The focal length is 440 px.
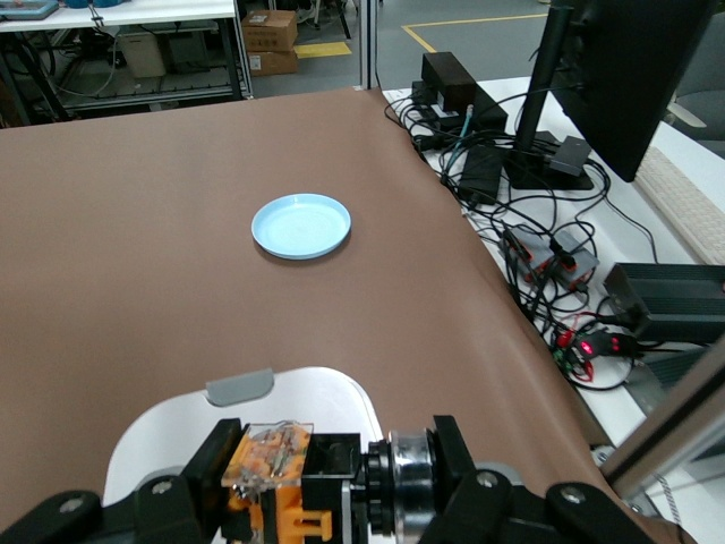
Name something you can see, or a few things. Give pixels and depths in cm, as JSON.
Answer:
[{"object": "box", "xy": [329, 402], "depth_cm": 41.8}]

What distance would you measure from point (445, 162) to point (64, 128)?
39.30 inches

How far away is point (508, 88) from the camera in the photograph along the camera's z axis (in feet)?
4.188

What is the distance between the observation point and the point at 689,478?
0.512 meters

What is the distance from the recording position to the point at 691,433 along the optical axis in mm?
374

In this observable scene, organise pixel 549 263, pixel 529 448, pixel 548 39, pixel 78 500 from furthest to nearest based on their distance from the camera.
pixel 548 39
pixel 549 263
pixel 529 448
pixel 78 500

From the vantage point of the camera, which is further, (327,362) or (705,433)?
(327,362)

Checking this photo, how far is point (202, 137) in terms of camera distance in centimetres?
110.5

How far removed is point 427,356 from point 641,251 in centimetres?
48.7

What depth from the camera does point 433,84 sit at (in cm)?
116.2

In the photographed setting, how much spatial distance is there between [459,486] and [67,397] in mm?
658

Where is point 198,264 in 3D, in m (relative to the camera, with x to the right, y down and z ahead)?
(-0.295, -0.016, 0.777)

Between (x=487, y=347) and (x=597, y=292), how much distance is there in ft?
0.787

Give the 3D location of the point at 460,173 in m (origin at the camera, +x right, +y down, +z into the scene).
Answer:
(0.206, -0.216, 0.948)

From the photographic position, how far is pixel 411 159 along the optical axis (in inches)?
40.56

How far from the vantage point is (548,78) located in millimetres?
886

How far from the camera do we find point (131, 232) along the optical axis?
2.761ft

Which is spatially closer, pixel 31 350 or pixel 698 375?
pixel 698 375
